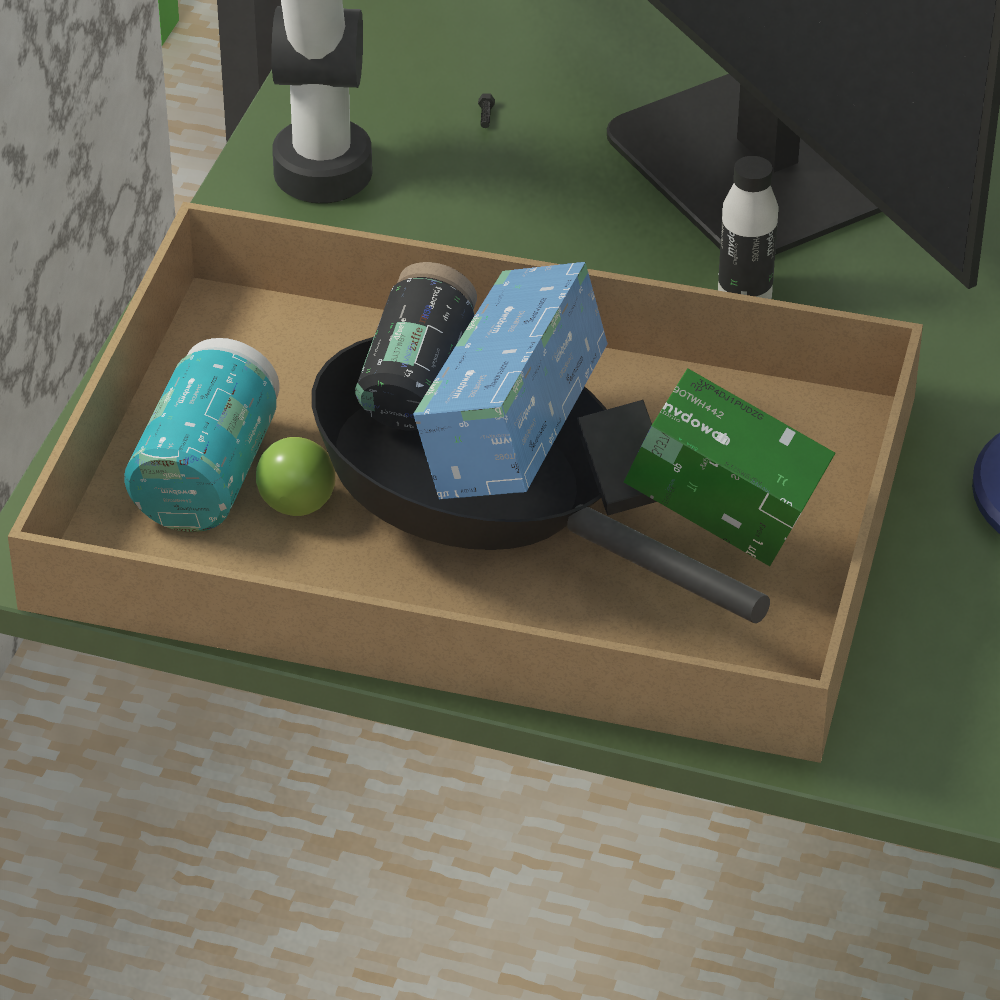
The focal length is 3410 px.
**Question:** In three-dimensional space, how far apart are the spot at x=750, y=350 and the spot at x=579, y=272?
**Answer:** 0.18 meters

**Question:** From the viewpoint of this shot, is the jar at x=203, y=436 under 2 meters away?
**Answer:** No

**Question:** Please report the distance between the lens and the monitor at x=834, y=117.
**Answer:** 2.73 meters

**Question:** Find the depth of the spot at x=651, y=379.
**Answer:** 2.69 meters

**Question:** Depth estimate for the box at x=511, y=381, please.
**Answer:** 2.44 meters

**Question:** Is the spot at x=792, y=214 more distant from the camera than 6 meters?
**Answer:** No

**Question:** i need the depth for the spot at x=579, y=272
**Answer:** 2.58 meters

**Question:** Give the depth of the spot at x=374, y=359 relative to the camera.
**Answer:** 2.55 meters

